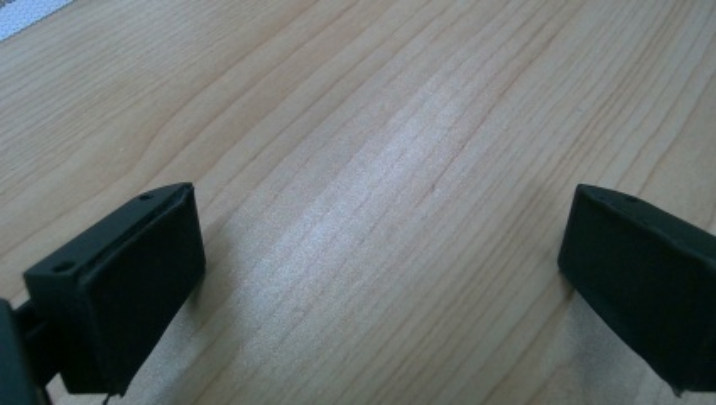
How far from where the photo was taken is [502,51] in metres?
0.126

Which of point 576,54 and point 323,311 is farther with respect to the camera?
point 576,54

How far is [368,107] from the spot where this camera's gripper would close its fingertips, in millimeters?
33

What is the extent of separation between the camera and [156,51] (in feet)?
0.404

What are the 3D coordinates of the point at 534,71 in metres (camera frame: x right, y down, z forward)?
(0.059, -0.044, 0.122)

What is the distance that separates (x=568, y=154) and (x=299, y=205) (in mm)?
82

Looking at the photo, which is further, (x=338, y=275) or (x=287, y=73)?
(x=287, y=73)

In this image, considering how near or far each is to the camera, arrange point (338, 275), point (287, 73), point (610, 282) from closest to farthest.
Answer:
1. point (610, 282)
2. point (338, 275)
3. point (287, 73)

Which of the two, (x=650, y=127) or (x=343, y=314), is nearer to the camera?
(x=343, y=314)

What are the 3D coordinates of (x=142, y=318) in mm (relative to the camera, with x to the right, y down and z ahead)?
(-39, 21, 67)

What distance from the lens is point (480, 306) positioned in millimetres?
94

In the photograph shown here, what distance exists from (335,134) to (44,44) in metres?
0.105

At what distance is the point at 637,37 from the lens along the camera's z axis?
129 millimetres

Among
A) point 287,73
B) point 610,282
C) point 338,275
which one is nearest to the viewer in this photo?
point 610,282

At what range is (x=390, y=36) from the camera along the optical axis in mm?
127

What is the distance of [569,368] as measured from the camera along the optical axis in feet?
0.291

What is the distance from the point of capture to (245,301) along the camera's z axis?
0.093 meters

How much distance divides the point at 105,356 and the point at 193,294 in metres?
0.036

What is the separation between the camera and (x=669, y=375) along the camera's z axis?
0.063 meters

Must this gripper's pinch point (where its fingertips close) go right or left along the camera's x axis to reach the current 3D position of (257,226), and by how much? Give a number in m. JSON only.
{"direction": "left", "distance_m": 0.037}

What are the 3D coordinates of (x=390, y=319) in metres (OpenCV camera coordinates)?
(0.008, 0.029, 0.092)

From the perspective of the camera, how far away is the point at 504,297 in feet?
0.311

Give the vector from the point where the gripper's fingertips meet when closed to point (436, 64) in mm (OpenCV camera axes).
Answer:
(16, -48, 11)

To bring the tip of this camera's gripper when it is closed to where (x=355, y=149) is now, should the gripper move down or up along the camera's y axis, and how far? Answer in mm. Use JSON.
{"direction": "up", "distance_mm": 18}

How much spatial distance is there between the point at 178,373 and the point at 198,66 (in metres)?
0.093

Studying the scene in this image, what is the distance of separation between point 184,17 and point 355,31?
61 millimetres

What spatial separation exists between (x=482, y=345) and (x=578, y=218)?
0.124 feet
